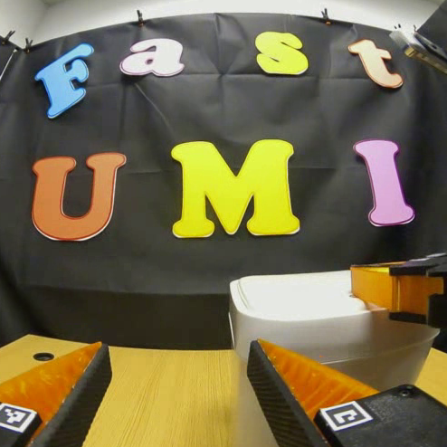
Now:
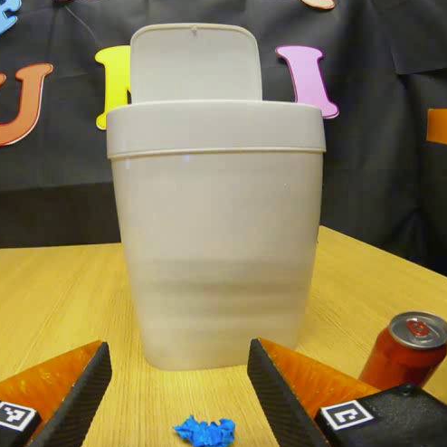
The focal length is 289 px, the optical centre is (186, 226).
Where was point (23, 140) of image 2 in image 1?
[95, 238]
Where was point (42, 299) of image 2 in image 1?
[119, 421]
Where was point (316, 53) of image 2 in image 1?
[392, 148]
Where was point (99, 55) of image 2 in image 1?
[175, 151]
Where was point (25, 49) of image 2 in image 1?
[96, 131]
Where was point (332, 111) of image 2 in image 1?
[408, 215]
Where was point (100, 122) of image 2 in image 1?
[177, 230]
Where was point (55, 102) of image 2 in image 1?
[129, 201]
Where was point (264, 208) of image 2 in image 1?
hidden
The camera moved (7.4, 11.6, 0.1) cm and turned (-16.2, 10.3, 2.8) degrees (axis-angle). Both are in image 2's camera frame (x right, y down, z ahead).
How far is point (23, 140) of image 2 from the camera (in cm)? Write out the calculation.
Same point in image 1: (95, 238)
Lens distortion: too large to triangulate
Depth: about 67.8 cm
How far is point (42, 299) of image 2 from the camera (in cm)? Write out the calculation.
Same point in image 1: (119, 421)
Lens distortion: too large to triangulate
Depth: about 41.9 cm
